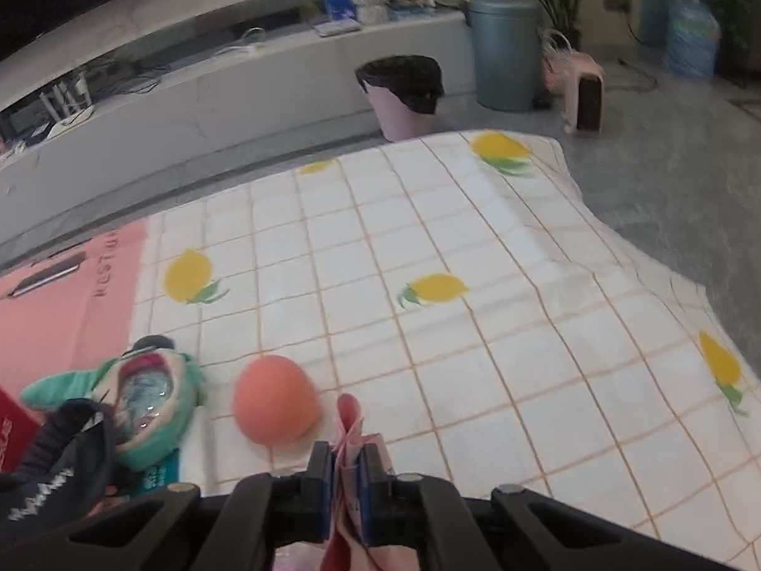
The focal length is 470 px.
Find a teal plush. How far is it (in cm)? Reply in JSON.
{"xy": [150, 398], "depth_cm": 27.0}
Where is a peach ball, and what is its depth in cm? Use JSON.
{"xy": [275, 401], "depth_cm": 24.3}
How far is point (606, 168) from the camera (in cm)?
103.5
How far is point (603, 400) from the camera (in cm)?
23.9
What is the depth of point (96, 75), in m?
1.330
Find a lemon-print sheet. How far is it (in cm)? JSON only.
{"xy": [480, 273], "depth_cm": 31.7}
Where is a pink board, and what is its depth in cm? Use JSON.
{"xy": [63, 292], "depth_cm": 41.0}
